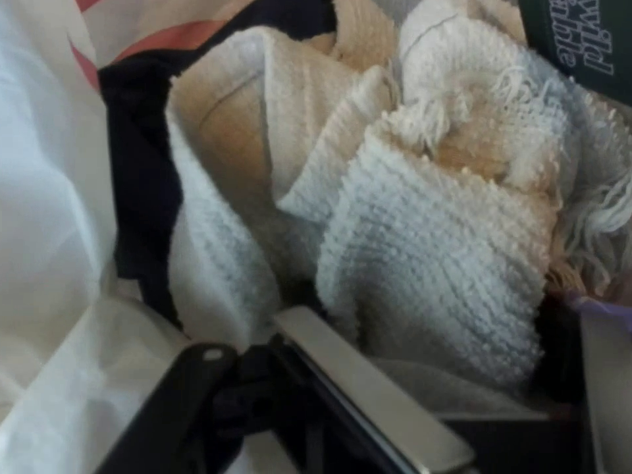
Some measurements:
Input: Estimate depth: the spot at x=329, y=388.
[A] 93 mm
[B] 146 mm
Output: A
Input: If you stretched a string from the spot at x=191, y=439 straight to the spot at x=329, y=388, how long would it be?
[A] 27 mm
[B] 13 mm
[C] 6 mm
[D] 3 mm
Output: A
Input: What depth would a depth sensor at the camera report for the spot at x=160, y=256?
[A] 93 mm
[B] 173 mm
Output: B
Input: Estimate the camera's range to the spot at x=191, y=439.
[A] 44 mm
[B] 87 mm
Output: B
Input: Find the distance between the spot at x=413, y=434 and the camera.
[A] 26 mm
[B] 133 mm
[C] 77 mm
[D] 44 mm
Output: C
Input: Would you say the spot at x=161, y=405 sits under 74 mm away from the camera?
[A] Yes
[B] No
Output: B
